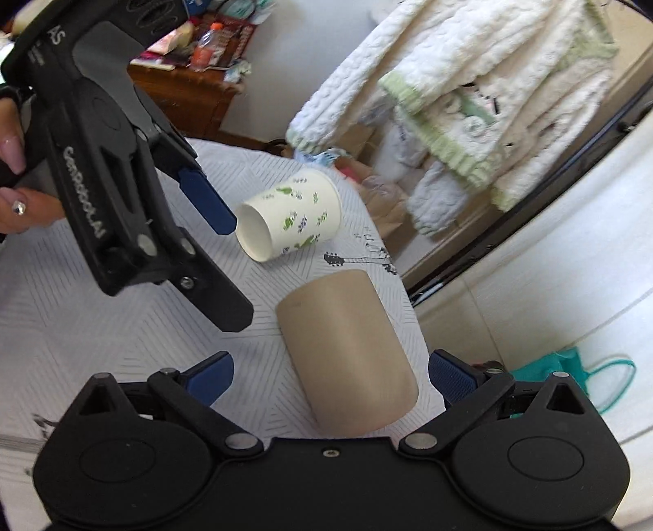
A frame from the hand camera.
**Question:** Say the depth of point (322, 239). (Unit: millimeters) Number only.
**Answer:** 277

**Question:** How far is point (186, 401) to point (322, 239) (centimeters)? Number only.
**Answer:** 22.2

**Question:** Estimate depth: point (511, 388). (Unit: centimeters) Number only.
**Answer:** 7.5

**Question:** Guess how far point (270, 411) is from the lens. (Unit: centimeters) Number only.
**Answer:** 20.2

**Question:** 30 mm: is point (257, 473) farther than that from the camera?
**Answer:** Yes

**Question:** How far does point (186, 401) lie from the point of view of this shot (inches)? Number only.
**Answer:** 2.7

